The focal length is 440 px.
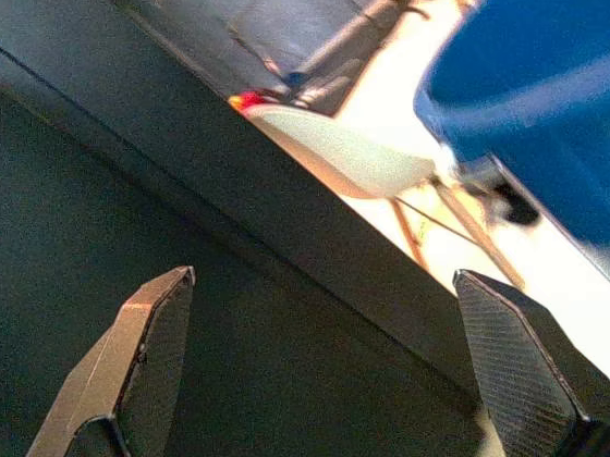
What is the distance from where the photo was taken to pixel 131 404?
70 mm

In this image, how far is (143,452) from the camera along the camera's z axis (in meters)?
0.076

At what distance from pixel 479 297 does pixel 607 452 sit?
1.55 inches

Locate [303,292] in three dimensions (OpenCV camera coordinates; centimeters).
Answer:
(-0.3, 11.4, 79.8)

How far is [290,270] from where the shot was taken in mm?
792

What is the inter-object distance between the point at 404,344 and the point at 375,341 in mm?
69

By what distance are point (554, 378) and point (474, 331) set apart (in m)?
0.033

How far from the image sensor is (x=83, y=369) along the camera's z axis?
3.06 inches

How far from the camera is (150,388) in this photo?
3.01 inches

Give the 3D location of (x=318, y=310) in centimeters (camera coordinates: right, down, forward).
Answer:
(2.4, 14.9, 80.5)

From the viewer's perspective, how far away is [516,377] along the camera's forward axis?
8.4 cm

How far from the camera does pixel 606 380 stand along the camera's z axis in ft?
0.238

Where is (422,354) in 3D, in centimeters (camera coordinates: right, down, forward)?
(23.2, 24.9, 88.5)

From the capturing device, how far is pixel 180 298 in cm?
9.6

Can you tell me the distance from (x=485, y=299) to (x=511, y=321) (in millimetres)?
12

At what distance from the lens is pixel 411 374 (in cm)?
86.5

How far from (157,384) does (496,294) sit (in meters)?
0.070
